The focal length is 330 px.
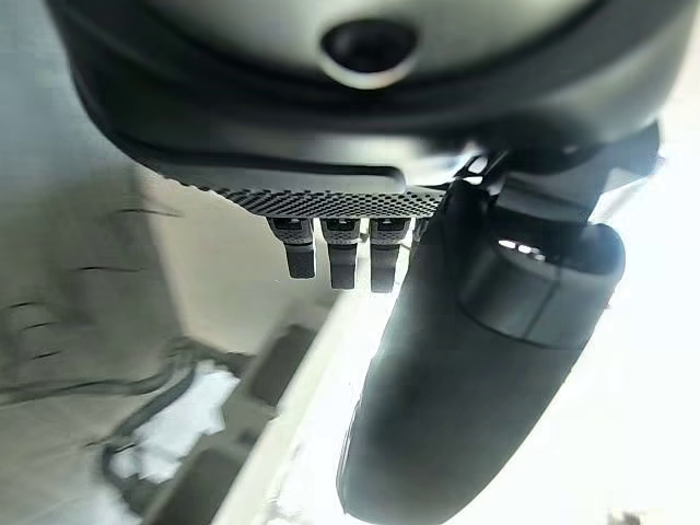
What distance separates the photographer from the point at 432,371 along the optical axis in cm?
6.8

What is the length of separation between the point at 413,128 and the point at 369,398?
0.204ft

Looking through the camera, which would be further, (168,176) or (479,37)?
(168,176)

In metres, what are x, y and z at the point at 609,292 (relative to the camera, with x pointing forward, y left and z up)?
(0.056, -0.041, -0.003)

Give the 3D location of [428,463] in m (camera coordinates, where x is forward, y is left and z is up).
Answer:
(0.075, -0.014, -0.042)

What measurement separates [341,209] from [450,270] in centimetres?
4.3

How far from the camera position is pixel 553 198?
5.6 cm

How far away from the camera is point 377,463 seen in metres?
0.081

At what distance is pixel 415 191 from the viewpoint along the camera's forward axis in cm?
7.9

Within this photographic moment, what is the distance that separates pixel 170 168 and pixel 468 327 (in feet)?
0.204

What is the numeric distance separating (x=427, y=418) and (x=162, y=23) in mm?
79

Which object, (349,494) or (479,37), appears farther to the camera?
(349,494)

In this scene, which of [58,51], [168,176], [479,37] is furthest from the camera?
[58,51]

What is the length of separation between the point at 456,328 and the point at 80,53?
72mm

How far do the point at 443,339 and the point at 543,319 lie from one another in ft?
0.059

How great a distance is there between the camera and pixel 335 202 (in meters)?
0.085

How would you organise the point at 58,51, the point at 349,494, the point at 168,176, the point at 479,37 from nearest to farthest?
the point at 479,37 < the point at 168,176 < the point at 349,494 < the point at 58,51

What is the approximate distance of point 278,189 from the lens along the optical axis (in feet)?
0.228

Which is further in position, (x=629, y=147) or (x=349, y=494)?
(x=349, y=494)

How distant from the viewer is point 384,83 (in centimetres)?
4.7

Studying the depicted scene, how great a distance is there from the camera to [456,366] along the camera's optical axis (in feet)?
0.214

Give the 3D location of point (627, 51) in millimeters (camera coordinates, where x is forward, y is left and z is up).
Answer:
(40, -32, 27)

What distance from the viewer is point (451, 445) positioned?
72mm
